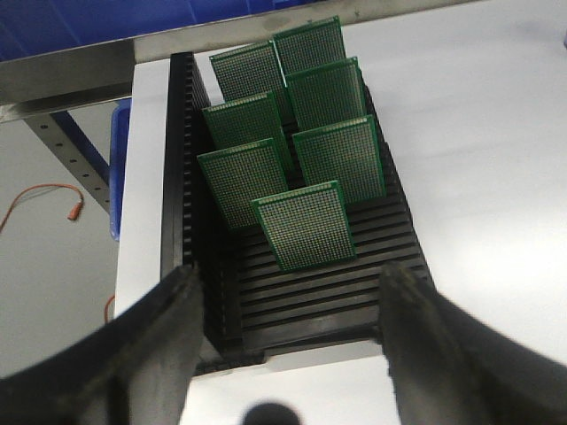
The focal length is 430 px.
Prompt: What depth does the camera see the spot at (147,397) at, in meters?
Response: 0.084 m

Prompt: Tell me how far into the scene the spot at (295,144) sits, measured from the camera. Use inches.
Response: 12.6 in

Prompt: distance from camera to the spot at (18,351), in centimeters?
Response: 116.2 cm

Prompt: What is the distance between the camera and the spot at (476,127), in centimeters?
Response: 42.1 cm

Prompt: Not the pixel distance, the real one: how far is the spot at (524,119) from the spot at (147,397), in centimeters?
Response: 43.4 cm

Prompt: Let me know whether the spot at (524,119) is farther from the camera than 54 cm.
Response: no

